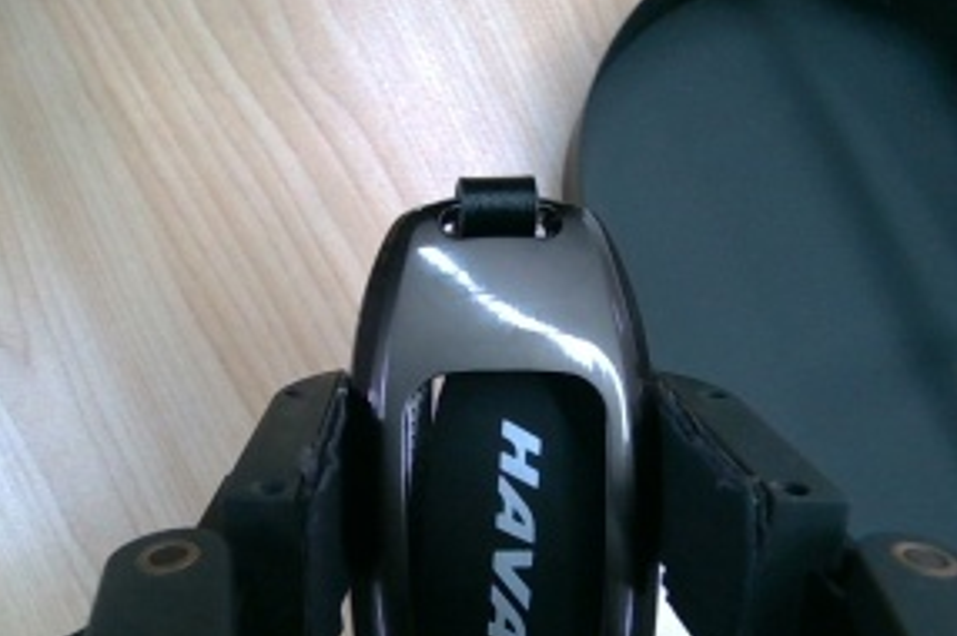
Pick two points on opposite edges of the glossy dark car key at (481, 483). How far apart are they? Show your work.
Actual size ≈ 3.3 cm
Edges: (363, 483), (634, 483)
Apparent size = 634 − 363 = 271 px
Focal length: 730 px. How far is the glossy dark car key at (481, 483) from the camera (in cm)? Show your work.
Distance from the camera = focal length × actual size ÷ apparent size = 730 × 3.3 ÷ 271 = 8.9 cm
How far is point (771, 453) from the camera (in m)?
0.077
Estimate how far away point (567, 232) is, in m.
0.095
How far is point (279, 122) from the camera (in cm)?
23.5
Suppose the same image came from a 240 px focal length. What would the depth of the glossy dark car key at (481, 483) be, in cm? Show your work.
Distance from the camera = focal length × actual size ÷ apparent size = 240 × 3.3 ÷ 271 = 2.9 cm
